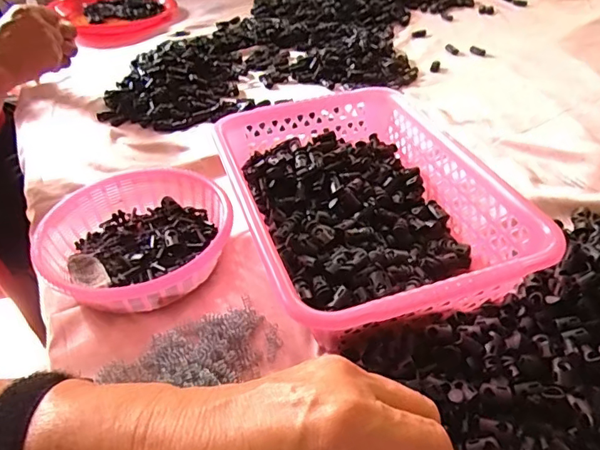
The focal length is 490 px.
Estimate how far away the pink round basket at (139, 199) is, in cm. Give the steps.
Opposite edges: (31, 237), (229, 237)
Real size ≈ 18.2 cm
Size in the image = 229 - 31 = 198 px
Depth = focal length * real size / size in the image = 490 * 18.2 / 198 = 45.0 cm
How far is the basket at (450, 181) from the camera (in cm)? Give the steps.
Opposite edges: (276, 294), (559, 226)
Real size ≈ 27.3 cm
Size in the image = sqrt((559 - 276)^2 + (294 - 226)^2) = 291 px
Depth = focal length * real size / size in the image = 490 * 27.3 / 291 = 46.0 cm
